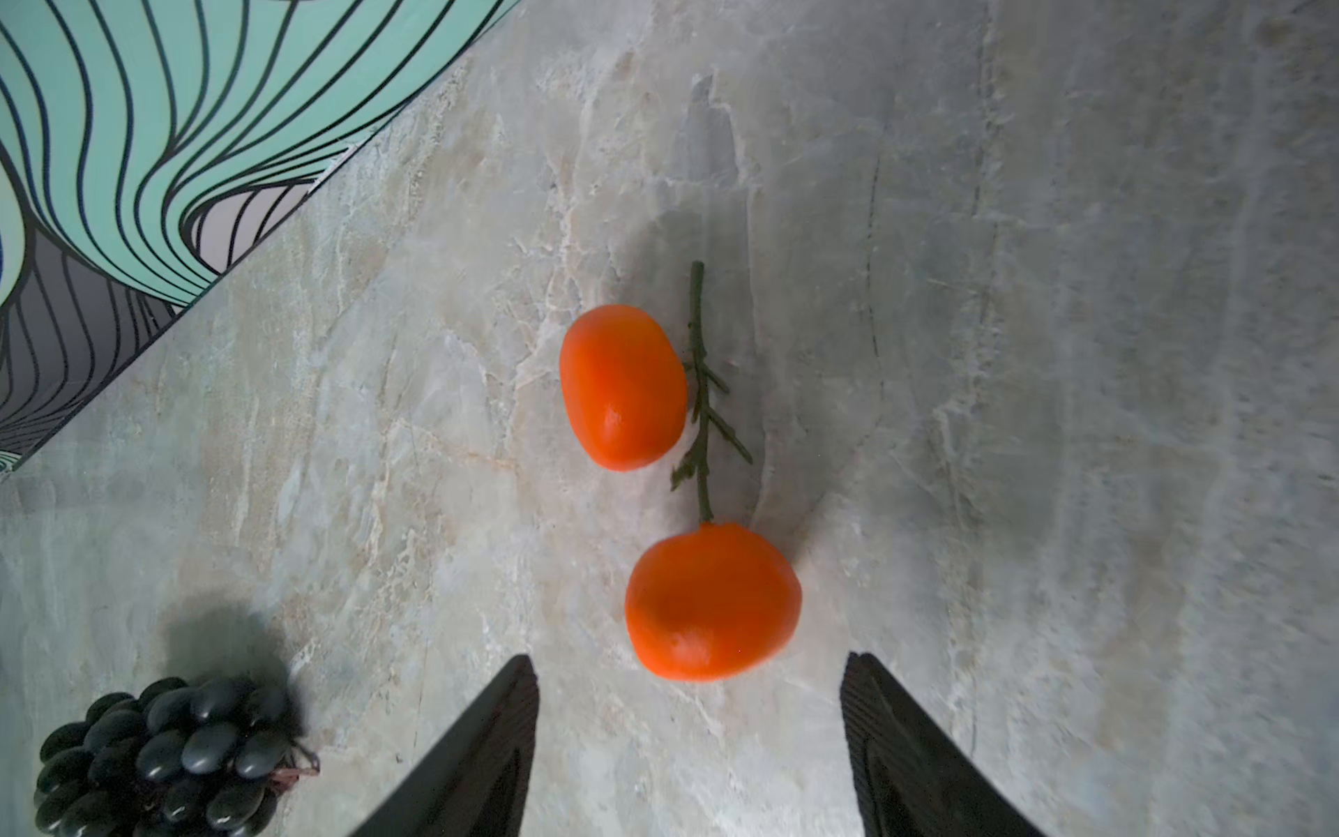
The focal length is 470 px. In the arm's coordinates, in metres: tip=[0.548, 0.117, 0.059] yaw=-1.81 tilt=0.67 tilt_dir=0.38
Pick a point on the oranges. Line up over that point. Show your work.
Oranges: pixel (713, 602)
Spot straight below the gripper: (700, 662)
Offset right in the image ≈ 0.003 m
Offset up in the image ≈ 0.013 m
Image right, in the arm's axes = (cos(yaw), sin(yaw)) = (cos(-1.81), sin(-1.81)) = (-0.237, -0.972)
Image up, in the arm's axes = (-sin(yaw), cos(yaw)) = (0.972, -0.237)
Move = offset right * image right + offset up * image up = 0.003 * (-0.237, -0.972) + 0.013 * (0.972, -0.237) = (0.012, -0.006) m
Target = tip + move = (0.548, 0.117) + (0.012, -0.006) = (0.560, 0.111) m
Length of the move = sqrt(0.012^2 + (-0.006)^2) = 0.013 m
Lined up before moving (within 0.02 m)? 0.013 < 0.02, so yes
